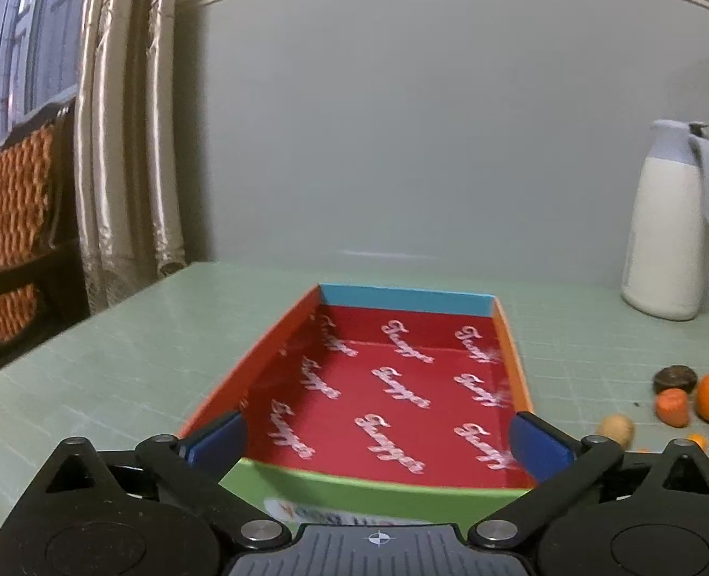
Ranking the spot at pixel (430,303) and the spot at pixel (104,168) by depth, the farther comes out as the spot at pixel (104,168).
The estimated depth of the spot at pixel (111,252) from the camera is 63.3 centimetres.
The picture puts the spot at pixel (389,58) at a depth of 56.7 centimetres.
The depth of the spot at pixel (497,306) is 33.3 centimetres.
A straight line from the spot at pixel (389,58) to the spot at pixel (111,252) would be 57.9 centimetres long.
